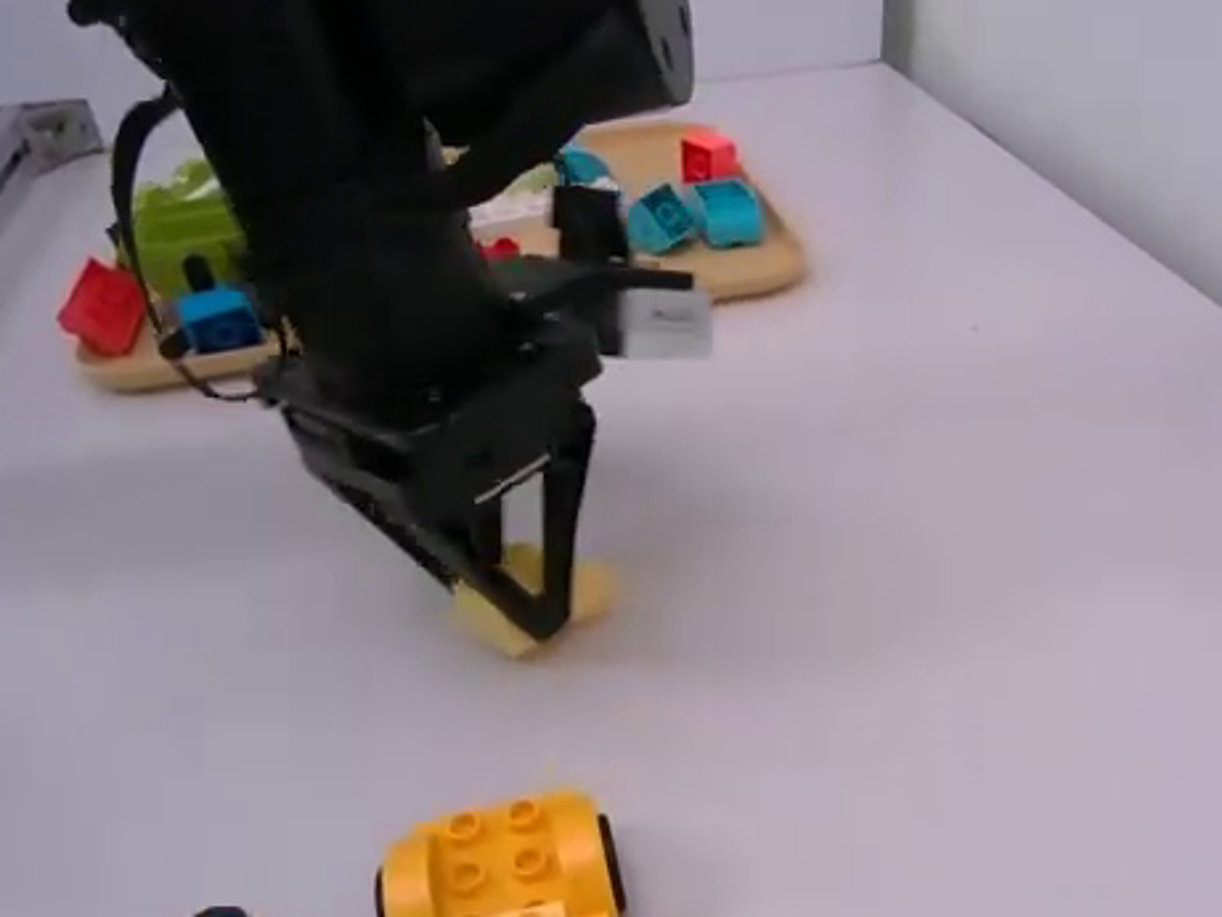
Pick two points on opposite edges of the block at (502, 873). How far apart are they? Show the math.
True size ≈ 5.8 cm
Edges: (377, 894), (613, 855)
Apparent size = √((613 - 377)² + (894 - 855)²) = 239 px
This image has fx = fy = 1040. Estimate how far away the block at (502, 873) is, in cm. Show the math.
Distance from the camera = focal length · true size / apparent size = 1040 · 5.8 / 239 = 25.2 cm
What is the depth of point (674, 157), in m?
0.708
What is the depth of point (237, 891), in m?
0.292
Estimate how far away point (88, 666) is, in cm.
36.2
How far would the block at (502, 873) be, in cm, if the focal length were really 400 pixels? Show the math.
Distance from the camera = focal length · true size / apparent size = 400 · 5.8 / 239 = 9.7 cm
